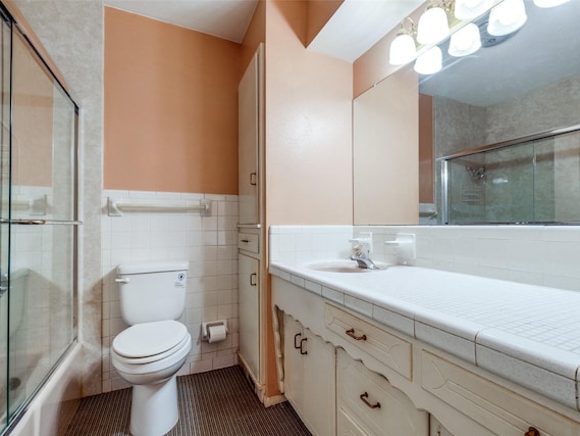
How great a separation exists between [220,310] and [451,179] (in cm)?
168

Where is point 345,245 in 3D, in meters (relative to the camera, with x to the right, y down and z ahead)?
(0.35, 0.17, 1.80)

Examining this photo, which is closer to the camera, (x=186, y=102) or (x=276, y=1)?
(x=276, y=1)

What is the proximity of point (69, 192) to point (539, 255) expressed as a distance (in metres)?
2.31

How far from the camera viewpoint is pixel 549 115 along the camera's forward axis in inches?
36.8

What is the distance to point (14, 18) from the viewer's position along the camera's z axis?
46.0 inches

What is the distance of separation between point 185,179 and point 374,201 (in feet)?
4.22

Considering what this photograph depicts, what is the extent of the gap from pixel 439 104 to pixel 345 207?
765 mm

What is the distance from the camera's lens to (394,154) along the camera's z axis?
163 centimetres

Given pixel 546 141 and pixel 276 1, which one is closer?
pixel 546 141

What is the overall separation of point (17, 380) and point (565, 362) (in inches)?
71.1

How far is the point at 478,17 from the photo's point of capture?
3.80 ft

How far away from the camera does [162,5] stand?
1.85 metres

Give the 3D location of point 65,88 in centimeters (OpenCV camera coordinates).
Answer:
(-123, -71, 163)

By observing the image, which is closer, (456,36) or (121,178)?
(456,36)

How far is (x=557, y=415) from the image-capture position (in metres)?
0.42

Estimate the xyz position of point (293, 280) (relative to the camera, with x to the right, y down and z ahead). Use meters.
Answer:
(0.02, 0.28, 1.29)

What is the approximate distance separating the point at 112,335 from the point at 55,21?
1930 millimetres

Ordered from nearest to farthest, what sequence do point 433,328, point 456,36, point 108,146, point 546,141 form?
1. point 433,328
2. point 546,141
3. point 456,36
4. point 108,146

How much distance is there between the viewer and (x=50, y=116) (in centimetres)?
162

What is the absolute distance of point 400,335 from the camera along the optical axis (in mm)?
714

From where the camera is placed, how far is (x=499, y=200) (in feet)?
3.53

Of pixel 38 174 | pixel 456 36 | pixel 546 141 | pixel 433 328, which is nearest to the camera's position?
pixel 433 328
